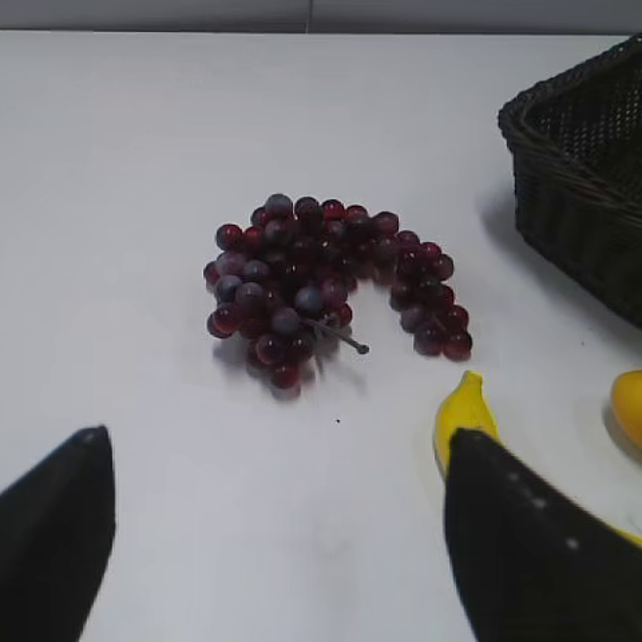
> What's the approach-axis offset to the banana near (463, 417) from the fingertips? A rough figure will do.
0.23 m
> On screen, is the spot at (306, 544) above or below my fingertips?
Below
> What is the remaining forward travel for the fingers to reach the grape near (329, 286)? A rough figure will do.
0.29 m
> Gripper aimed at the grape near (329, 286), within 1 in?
No
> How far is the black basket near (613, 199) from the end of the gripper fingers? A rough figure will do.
0.34 m
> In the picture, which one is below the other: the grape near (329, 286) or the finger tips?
The finger tips
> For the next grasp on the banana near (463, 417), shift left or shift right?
Right
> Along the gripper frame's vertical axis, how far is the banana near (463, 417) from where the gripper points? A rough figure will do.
0.12 m down
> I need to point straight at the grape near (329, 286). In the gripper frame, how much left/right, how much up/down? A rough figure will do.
0.03 m right, then 0.06 m down
